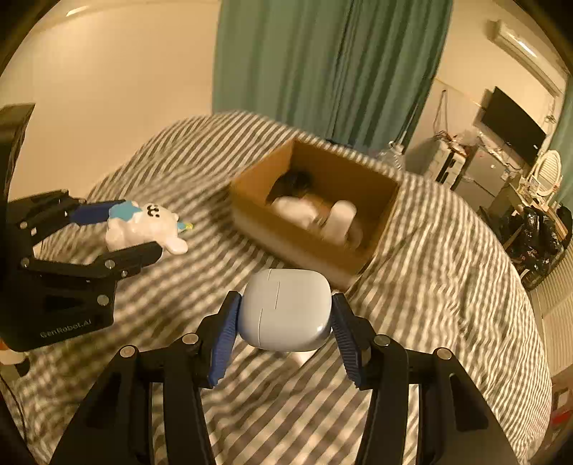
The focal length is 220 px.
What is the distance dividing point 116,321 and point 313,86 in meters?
1.991

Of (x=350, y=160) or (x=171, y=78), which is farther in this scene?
(x=171, y=78)

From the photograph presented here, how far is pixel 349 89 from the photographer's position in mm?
1820

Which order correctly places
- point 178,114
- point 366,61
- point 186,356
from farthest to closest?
1. point 366,61
2. point 178,114
3. point 186,356

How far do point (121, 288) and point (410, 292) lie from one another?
37.8 cm

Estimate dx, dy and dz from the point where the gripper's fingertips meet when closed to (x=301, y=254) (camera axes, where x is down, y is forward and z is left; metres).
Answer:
(-0.017, 0.178, -0.020)

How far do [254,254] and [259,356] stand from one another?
6.67 inches

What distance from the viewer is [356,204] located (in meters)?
0.425

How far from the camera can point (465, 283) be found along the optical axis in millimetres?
315

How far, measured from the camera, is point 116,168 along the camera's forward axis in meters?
0.423

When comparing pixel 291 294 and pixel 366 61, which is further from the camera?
pixel 366 61

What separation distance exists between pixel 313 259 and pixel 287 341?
0.208 meters

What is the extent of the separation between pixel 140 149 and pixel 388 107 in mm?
2186

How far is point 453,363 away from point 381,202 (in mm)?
373

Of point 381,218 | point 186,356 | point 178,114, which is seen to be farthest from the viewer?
point 178,114

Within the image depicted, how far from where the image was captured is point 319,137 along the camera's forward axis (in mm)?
2199

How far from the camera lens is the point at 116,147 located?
0.528 m

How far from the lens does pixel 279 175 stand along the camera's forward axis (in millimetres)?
422

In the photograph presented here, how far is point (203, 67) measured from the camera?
2.120ft

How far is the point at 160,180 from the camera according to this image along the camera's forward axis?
0.374 meters

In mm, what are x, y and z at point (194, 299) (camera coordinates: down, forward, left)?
(77, 261, 118)

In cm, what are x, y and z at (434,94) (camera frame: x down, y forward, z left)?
(-137.0, 137.4, -138.5)

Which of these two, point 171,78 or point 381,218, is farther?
point 171,78

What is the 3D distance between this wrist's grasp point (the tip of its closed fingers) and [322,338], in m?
0.036

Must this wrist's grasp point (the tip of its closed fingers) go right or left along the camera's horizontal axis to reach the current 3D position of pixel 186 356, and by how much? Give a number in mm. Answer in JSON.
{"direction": "left", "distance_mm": 36}

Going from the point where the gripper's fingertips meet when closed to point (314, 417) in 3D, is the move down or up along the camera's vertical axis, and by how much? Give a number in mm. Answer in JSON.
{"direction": "down", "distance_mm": 115}

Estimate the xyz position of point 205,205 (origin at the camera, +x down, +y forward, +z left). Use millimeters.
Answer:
(-60, 366, 143)
